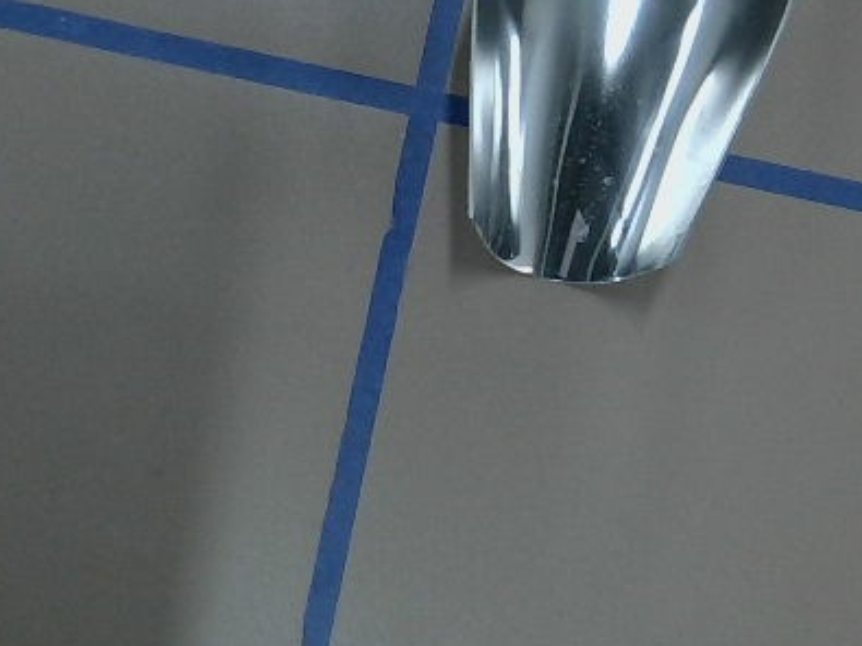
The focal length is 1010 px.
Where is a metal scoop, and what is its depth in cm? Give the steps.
Pixel: (629, 38)
Edge pixels: (473, 5), (778, 40)
Apparent size = √((778 − 473)² + (40 − 5)²) = 307 px
Physical size ≈ 9.4 cm
Depth = focal length × physical size / apparent size = 1010 × 9.4 / 307 = 30.9 cm
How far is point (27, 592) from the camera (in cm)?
32.9
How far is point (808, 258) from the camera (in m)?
0.345
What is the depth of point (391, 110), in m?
0.338
